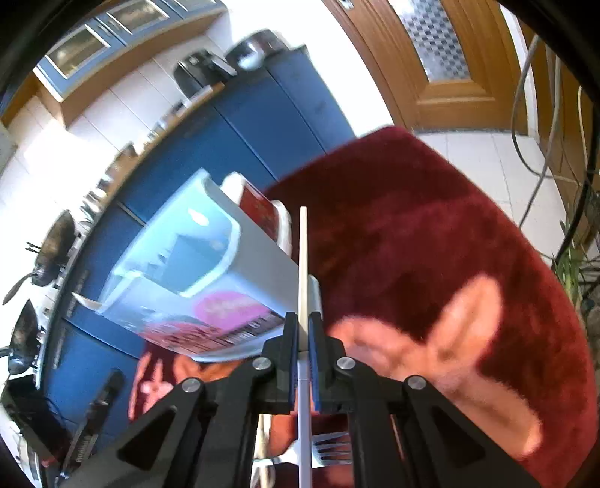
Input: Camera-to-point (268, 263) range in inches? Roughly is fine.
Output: 6 in
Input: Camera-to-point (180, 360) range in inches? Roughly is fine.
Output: 11 in
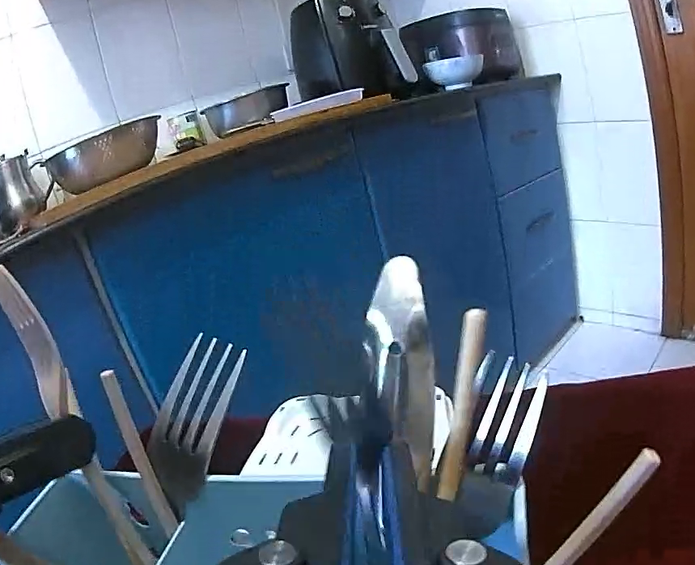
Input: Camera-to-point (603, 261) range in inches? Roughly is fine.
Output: 54 in
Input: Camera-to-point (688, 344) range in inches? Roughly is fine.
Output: 48 in
